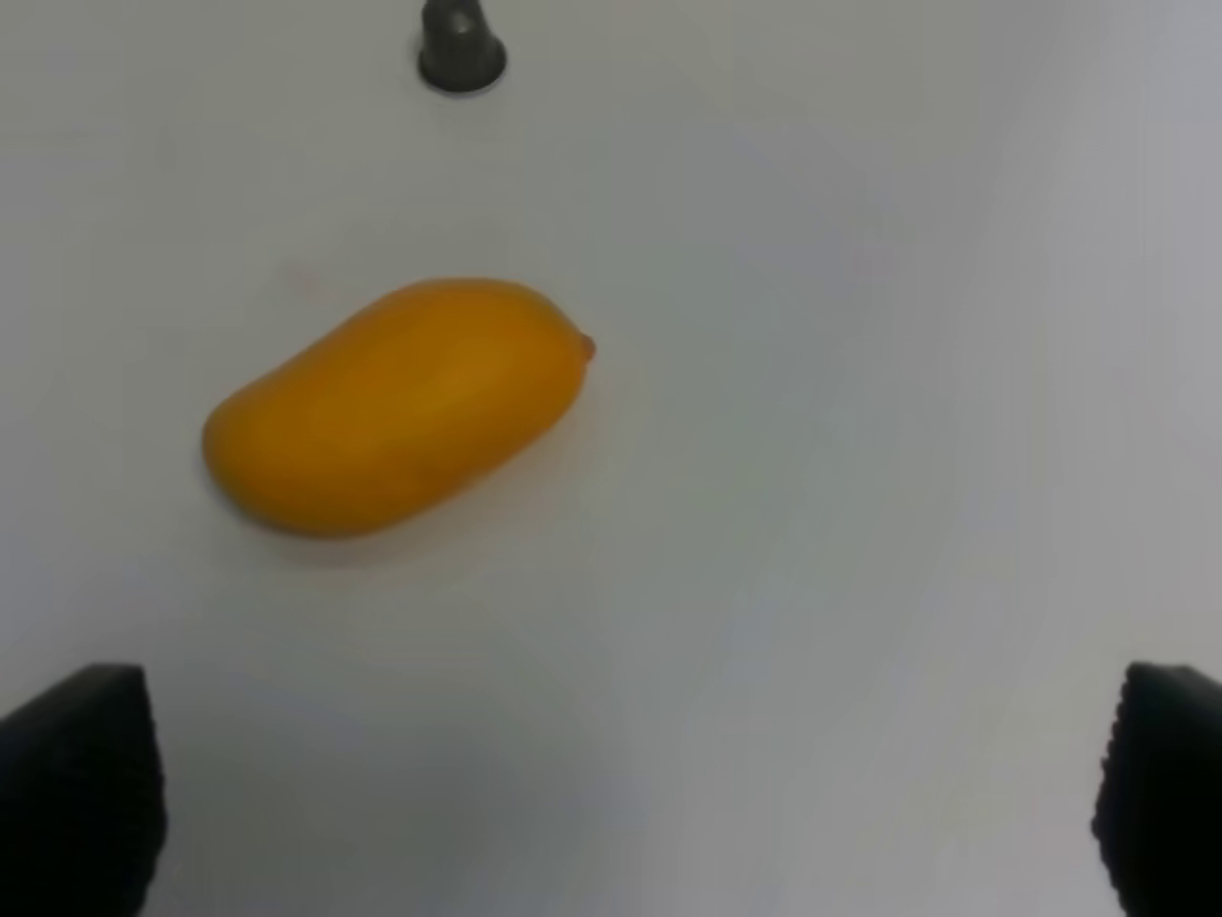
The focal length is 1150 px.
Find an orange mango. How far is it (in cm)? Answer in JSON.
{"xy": [398, 402], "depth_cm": 34.0}
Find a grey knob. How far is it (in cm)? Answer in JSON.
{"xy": [461, 46], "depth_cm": 44.5}
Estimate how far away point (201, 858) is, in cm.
33.2
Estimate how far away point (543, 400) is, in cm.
35.9
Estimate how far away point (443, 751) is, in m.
0.343
